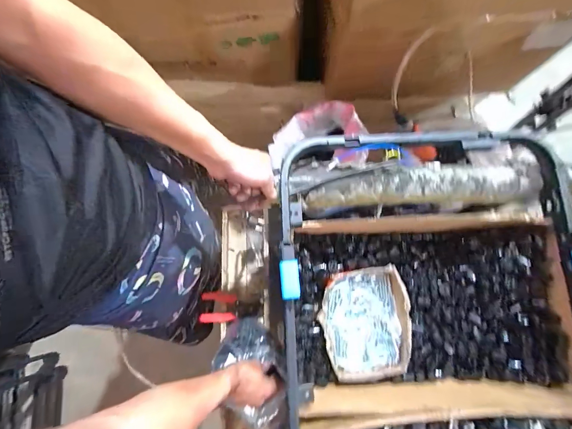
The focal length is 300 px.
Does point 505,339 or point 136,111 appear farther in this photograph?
point 505,339

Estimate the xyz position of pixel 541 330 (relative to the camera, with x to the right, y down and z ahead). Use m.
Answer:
(0.479, 0.218, 0.571)

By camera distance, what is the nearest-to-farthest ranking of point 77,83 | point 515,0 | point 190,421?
point 77,83
point 190,421
point 515,0

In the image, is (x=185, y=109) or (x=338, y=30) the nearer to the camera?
(x=185, y=109)

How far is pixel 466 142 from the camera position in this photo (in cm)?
54.0

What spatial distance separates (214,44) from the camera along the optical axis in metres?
0.68

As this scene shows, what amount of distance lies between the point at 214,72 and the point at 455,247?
699mm

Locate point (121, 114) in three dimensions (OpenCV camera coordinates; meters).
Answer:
(-0.193, -0.117, 0.356)

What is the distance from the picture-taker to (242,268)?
839mm

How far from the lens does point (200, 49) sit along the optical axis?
682 millimetres

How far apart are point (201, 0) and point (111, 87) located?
365 mm

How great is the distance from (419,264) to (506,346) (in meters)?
0.22

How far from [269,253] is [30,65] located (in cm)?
63.7

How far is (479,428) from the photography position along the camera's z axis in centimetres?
54.0

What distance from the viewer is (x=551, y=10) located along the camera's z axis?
58.1cm

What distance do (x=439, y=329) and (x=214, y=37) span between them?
77.4 centimetres

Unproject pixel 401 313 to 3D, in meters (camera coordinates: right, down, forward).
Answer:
(0.218, 0.187, 0.576)

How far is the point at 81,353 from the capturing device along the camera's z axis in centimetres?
153.4

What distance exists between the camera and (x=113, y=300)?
1.460 feet

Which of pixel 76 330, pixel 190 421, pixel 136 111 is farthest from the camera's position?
pixel 76 330

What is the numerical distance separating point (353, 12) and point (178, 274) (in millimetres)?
574

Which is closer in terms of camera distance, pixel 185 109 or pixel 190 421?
pixel 185 109

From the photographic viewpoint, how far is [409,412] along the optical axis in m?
0.49
